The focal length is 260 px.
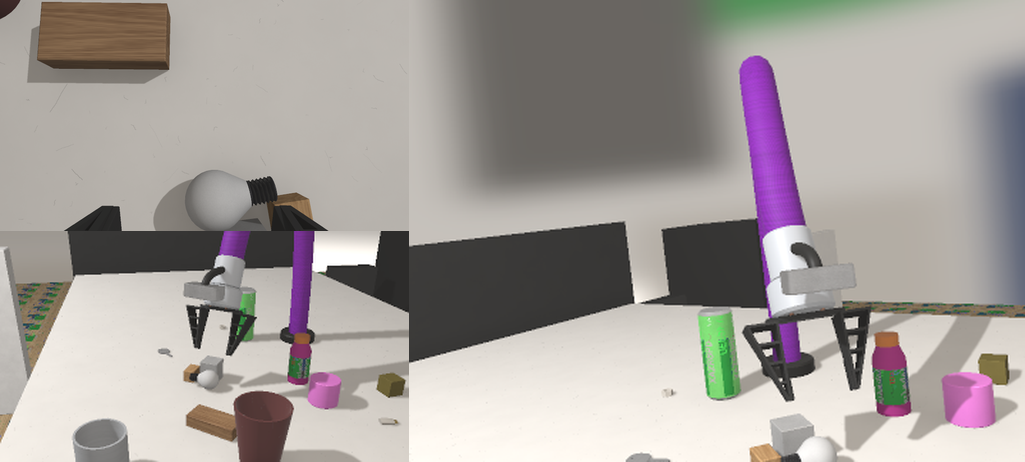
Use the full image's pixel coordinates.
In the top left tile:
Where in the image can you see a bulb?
[225,199]

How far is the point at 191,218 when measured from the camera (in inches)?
6.22

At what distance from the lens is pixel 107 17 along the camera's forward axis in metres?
0.179

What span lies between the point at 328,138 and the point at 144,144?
138 millimetres

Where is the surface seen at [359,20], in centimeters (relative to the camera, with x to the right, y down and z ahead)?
(12.3, -7.6, 20.4)

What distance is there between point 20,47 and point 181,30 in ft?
0.411

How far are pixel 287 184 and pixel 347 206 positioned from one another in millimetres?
46

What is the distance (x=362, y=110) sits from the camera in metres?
0.196

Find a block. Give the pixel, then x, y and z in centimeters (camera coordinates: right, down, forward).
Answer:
[104,36], at (-6.9, -5.5, 17.7)

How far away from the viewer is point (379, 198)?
18.9cm

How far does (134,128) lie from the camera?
0.193 metres

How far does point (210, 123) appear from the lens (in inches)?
7.62

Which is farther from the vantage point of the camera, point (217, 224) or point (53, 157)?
point (53, 157)

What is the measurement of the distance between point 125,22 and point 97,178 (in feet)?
0.373

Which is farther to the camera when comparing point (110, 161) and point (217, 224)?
point (110, 161)

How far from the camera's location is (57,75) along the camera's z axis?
0.197 m

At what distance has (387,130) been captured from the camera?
0.194m

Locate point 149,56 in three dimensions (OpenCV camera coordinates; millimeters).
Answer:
(-37, -40, 176)
